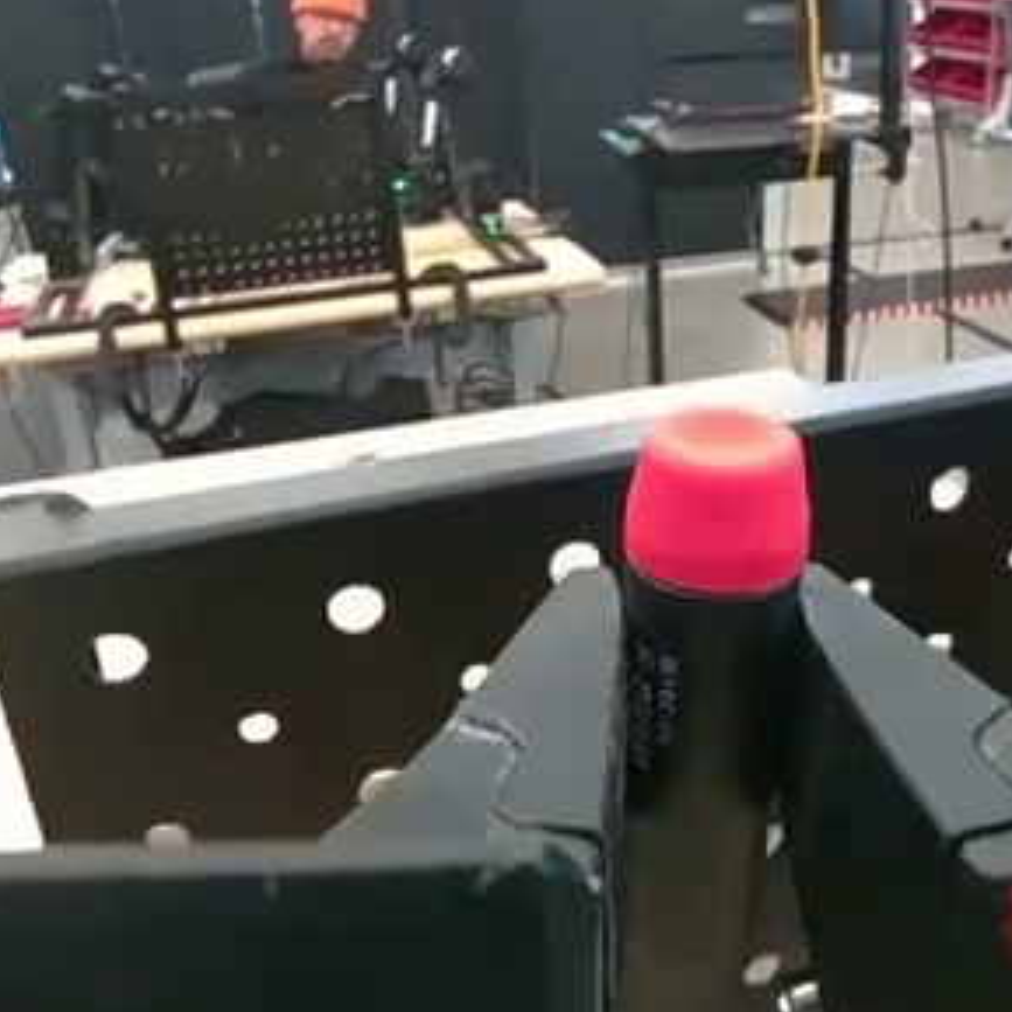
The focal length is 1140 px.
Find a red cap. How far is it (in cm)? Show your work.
Location: (719, 481)
Edges: (716, 411), (716, 593)
Span in the image = 593 - 411 = 182 px
Real span ~ 1.4 cm
Depth = focal length * real span / span in the image = 1140 * 1.4 / 182 = 8.8 cm
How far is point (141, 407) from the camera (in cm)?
237.0
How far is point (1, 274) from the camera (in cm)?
250.6
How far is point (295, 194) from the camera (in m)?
2.124
